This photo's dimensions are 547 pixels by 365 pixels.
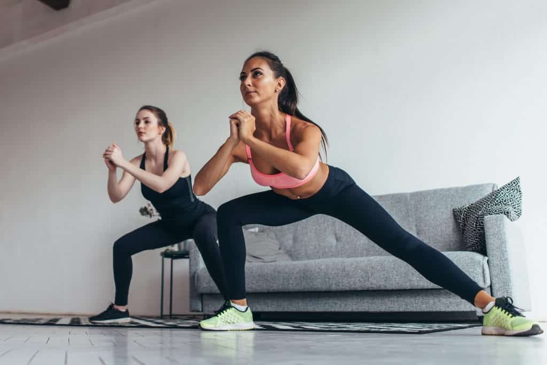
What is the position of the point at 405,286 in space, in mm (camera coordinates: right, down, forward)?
(697, 550, 3031)

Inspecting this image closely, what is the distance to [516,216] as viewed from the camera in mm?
3236

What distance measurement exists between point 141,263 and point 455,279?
353cm

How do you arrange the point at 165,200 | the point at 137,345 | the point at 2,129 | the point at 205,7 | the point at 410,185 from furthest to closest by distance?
the point at 2,129
the point at 205,7
the point at 410,185
the point at 165,200
the point at 137,345

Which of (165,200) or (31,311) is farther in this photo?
(31,311)

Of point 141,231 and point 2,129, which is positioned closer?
point 141,231

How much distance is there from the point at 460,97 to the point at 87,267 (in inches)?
142

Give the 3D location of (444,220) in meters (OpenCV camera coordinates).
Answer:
(1.08, 0.24, 3.61)

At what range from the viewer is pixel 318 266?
3283 millimetres

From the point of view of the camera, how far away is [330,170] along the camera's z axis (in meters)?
2.29

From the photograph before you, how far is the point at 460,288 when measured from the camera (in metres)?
2.06

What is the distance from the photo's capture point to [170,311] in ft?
14.0

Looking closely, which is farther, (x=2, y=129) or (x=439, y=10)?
(x=2, y=129)

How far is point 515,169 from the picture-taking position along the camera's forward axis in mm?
3748

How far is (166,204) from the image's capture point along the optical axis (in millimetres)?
3180

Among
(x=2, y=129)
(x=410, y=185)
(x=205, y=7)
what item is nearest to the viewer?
(x=410, y=185)

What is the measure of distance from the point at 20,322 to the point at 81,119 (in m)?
2.76

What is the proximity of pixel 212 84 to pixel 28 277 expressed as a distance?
271 cm

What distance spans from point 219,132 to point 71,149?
1.75m

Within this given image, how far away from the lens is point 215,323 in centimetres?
232

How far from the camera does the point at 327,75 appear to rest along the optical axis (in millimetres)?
4527

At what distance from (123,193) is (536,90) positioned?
2.73 metres

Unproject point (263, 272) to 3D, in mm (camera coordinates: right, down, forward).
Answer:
(-60, 546, 3453)
